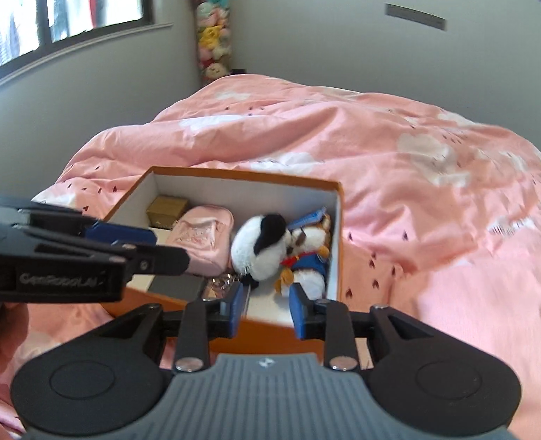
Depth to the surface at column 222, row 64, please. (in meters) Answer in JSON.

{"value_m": 1.822}

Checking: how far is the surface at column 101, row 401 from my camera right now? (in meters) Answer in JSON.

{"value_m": 0.035}

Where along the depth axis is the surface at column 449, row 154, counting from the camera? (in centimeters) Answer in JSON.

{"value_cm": 52.2}

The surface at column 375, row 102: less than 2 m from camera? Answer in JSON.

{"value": true}

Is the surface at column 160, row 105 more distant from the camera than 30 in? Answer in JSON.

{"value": true}

